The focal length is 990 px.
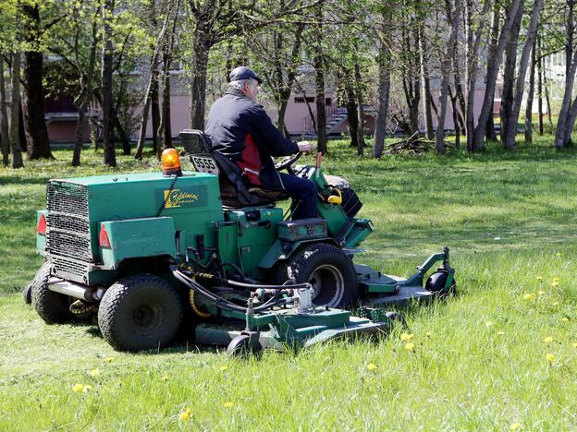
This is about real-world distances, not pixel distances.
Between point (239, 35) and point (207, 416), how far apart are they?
1585 centimetres

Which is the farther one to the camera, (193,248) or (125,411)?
(193,248)

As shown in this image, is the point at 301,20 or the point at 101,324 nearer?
the point at 101,324

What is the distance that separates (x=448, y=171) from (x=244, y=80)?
16.6m

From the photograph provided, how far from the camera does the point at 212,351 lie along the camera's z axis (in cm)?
754

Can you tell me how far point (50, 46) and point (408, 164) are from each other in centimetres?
1399

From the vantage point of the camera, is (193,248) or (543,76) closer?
(193,248)

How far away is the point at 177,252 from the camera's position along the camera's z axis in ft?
25.5

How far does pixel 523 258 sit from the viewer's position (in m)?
10.1

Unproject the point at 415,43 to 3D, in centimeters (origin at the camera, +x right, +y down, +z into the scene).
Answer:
(372, -504, 2891)

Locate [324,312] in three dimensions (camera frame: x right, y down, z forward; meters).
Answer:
(0.27, 0.72, 7.38)

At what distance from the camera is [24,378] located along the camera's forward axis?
6634 millimetres

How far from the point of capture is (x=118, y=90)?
43.3m

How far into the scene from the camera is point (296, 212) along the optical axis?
8.72 m

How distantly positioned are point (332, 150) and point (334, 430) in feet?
95.9

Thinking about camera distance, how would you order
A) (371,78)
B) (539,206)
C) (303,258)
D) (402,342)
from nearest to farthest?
1. (402,342)
2. (303,258)
3. (539,206)
4. (371,78)

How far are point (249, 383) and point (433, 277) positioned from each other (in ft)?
10.8

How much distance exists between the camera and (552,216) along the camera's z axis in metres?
16.4

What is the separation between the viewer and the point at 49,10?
96.9ft

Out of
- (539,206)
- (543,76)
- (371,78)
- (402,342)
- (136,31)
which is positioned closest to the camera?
(402,342)

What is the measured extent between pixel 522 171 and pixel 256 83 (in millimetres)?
16150

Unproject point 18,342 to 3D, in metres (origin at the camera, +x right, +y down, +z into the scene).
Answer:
(-2.13, 1.00, 7.83)

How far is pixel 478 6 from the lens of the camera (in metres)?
31.8
